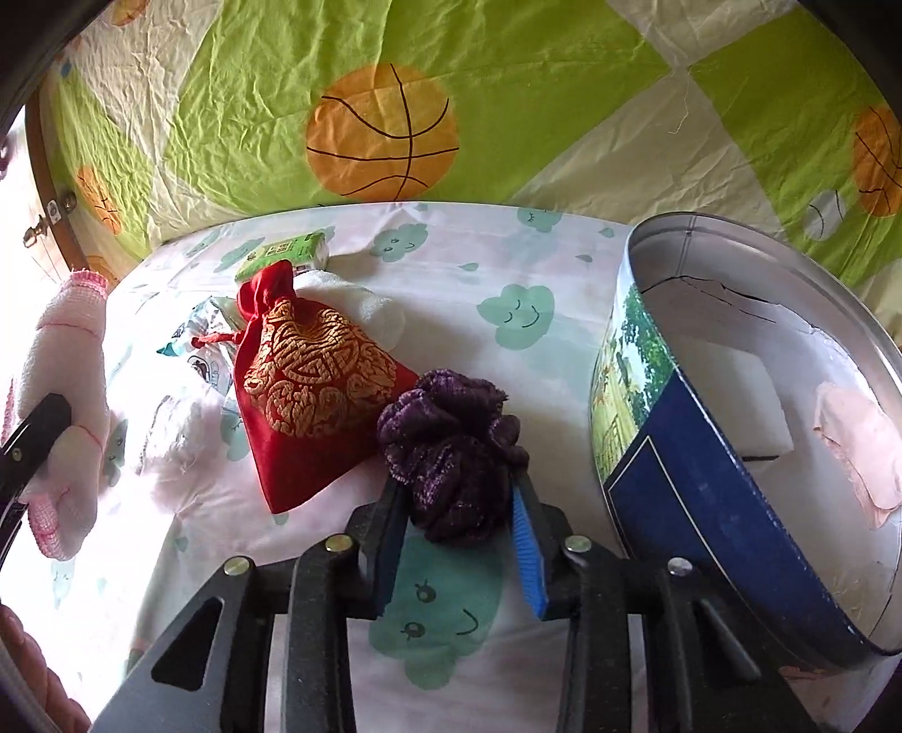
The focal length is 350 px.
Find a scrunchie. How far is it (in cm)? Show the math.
Position in the image: (446, 438)
Endpoints: (422, 376), (493, 531)
Size in the image = √((493 - 422)² + (531 - 376)²) = 170 px
True size ≈ 6.1 cm
Distance from the camera = focal length · true size / size in the image = 350 · 6.1 / 170 = 12.6 cm
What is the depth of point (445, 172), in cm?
27.5
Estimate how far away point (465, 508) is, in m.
0.104
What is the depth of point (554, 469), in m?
0.135
